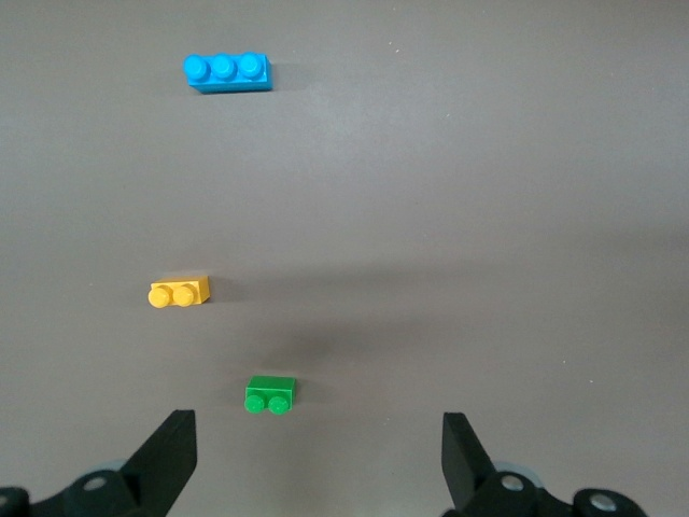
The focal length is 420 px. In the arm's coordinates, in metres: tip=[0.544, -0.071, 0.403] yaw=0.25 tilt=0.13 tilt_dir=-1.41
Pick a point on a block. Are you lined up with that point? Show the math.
Block: pixel (221, 72)
Spot straight below the gripper: (343, 244)
Error right in the picture ≈ -0.136 m
Error up in the picture ≈ 0.212 m
Picture right, in the arm's axes = (cos(yaw), sin(yaw)) = (cos(0.25), sin(0.25)) = (0.969, 0.247)
Picture up, in the arm's axes = (-sin(yaw), cos(yaw)) = (-0.247, 0.969)
Move = error right × picture right + error up × picture up = -0.136 × (0.969, 0.247) + 0.212 × (-0.247, 0.969) = (-0.184, 0.172) m
New position = tip + move = (0.544, -0.071) + (-0.184, 0.172) = (0.360, 0.101) m
Distance to move = √((-0.184)² + 0.172²) = 0.252 m
Lined up (within 0.02 m)? 0.252 ≥ 0.02, so no
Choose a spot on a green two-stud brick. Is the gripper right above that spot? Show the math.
Green two-stud brick: pixel (266, 392)
Spot straight below the gripper: (343, 244)
Error right in the picture ≈ -0.107 m
Error up in the picture ≈ -0.190 m
Picture right, in the arm's axes = (cos(yaw), sin(yaw)) = (cos(0.25), sin(0.25)) = (0.969, 0.247)
Picture up, in the arm's axes = (-sin(yaw), cos(yaw)) = (-0.247, 0.969)
Move = error right × picture right + error up × picture up = -0.107 × (0.969, 0.247) + (-0.190) × (-0.247, 0.969) = (-0.057, -0.211) m
New position = tip + move = (0.544, -0.071) + (-0.057, -0.211) = (0.487, -0.282) m
Distance to move = √((-0.057)² + (-0.211)²) = 0.219 m
Lined up (within 0.02 m)? 0.219 ≥ 0.02, so no
